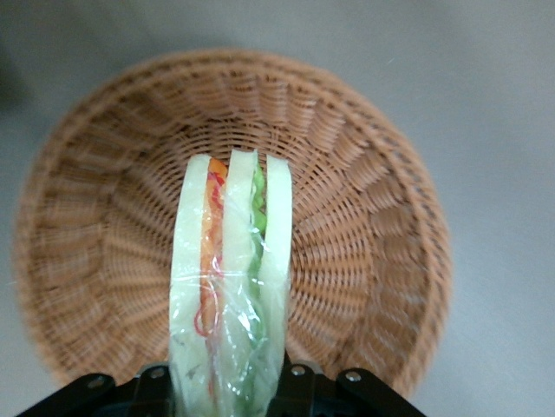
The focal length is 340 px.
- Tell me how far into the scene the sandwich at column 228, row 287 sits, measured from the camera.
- Somewhere near 117 millimeters.
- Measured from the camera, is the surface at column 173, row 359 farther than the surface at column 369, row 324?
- No.
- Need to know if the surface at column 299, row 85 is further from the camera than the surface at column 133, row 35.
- No.
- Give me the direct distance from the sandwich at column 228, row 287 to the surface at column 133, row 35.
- Just about 224 millimeters.
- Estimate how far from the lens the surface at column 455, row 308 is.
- Somewhere near 262 millimeters.
